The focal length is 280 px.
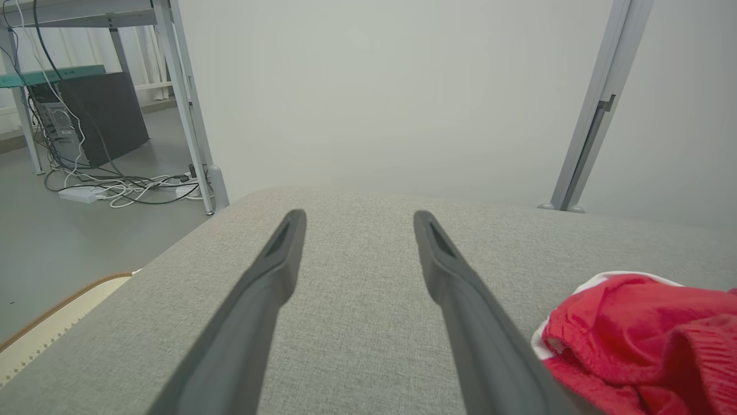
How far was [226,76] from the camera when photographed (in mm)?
746

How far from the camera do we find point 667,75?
529 mm

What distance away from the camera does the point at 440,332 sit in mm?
227

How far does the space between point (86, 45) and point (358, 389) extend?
3076mm

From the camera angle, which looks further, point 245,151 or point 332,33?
point 245,151

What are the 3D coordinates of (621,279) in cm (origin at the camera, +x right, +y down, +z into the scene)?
(20.9, 6.7, 22.6)

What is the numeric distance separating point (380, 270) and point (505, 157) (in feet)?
1.71

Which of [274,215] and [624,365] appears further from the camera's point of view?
[274,215]

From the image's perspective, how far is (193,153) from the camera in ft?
3.16

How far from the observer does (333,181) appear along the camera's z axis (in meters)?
0.81

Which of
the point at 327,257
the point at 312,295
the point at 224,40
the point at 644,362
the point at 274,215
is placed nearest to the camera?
the point at 644,362

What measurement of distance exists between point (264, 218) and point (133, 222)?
974 millimetres

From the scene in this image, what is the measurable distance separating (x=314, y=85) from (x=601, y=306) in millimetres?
688

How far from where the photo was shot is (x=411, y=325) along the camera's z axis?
233 millimetres

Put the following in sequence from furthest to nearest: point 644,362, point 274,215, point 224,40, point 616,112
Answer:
1. point 224,40
2. point 616,112
3. point 274,215
4. point 644,362

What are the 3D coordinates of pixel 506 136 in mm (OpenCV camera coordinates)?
(319, -141, 650)

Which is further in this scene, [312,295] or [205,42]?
[205,42]

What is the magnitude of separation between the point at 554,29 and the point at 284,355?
702 mm

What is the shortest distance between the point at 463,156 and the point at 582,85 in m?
0.28

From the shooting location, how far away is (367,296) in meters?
0.26

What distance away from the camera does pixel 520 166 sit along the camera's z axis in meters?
0.67

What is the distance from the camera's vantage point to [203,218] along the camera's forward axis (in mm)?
1049

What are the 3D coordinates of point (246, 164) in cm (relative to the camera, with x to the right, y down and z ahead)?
(-37.6, -10.2, 86.5)
